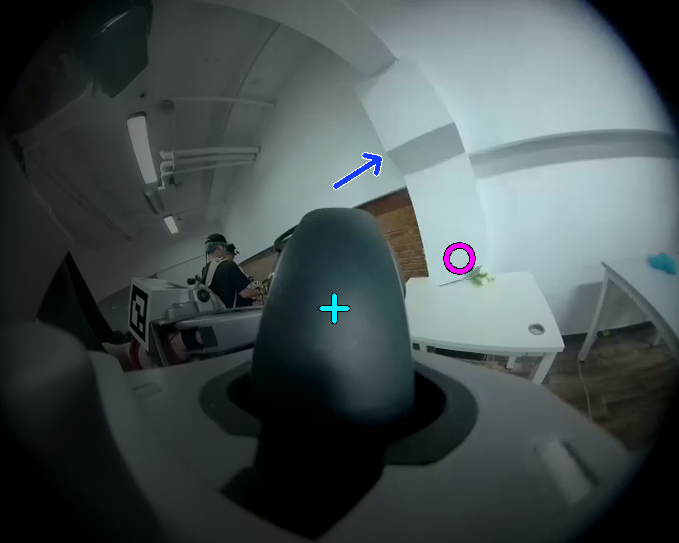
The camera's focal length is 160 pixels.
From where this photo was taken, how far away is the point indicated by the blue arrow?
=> ~1020 millimetres
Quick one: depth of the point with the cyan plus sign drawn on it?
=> ~56 millimetres
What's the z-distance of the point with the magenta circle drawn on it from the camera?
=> ~820 millimetres
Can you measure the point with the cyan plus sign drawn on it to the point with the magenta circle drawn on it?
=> ~1053 millimetres
